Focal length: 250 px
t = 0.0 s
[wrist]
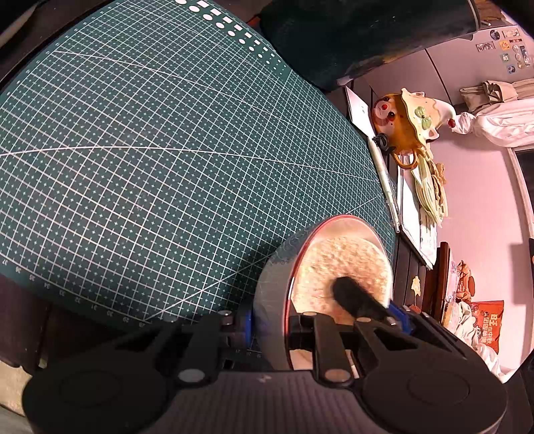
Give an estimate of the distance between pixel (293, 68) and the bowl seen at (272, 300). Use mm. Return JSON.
{"value_mm": 244}
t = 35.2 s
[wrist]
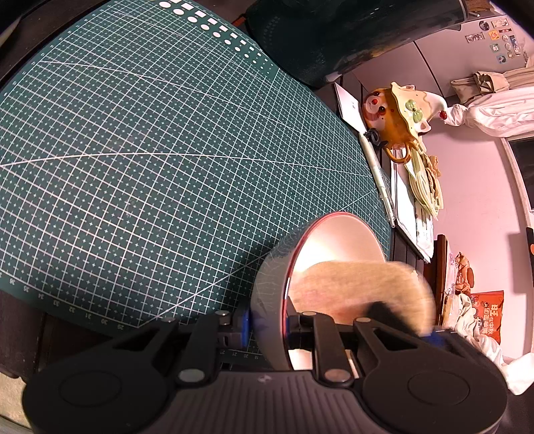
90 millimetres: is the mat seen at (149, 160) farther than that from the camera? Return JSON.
{"value": true}
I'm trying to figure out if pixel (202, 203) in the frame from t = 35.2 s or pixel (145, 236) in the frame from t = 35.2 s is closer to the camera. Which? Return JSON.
{"value": "pixel (145, 236) in the frame from t = 35.2 s"}
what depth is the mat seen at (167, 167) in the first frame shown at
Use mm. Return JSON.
{"value_mm": 135}
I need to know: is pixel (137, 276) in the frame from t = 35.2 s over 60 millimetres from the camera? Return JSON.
{"value": true}
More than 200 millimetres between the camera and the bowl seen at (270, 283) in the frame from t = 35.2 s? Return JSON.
{"value": false}
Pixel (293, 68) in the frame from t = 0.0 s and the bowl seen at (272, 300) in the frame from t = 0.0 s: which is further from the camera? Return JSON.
{"value": "pixel (293, 68) in the frame from t = 0.0 s"}
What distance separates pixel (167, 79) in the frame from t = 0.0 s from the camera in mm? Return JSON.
{"value_mm": 133}
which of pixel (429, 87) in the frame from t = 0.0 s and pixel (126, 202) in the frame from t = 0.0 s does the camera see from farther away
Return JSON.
{"value": "pixel (429, 87) in the frame from t = 0.0 s"}
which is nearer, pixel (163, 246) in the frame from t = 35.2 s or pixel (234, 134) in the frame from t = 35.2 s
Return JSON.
{"value": "pixel (163, 246) in the frame from t = 35.2 s"}
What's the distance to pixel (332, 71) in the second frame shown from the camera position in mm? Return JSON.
{"value_mm": 218}
